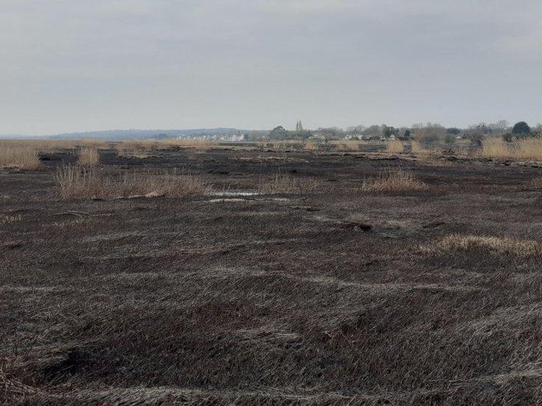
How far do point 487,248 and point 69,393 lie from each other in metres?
4.73

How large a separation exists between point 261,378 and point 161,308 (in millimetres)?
1420

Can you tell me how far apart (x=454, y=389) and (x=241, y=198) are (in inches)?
355

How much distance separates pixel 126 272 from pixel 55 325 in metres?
1.51

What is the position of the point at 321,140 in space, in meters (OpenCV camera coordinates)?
(6.68, -8.17, 71.91)

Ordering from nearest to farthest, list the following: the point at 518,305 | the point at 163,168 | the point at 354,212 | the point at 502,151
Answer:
the point at 518,305, the point at 354,212, the point at 163,168, the point at 502,151

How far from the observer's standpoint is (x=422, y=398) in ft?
8.69

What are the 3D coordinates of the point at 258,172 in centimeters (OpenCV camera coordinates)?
(-45, -114, 2058)

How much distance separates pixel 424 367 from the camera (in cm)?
301

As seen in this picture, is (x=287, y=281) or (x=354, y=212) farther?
(x=354, y=212)

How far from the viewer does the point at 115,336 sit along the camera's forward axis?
3521 millimetres

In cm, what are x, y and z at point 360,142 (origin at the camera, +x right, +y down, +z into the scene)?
(1041, -708, 6359)

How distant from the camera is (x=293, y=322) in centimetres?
381

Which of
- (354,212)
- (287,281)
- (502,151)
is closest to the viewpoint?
(287,281)

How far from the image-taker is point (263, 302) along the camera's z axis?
426cm

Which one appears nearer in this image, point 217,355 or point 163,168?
point 217,355

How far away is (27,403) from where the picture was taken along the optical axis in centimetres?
261

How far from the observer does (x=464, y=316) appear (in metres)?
3.87

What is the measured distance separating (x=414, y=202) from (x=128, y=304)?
26.9 feet

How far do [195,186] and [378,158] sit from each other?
1921 centimetres

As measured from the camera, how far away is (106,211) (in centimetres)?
979

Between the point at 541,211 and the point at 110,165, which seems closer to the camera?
the point at 541,211

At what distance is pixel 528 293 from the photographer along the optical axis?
438 centimetres
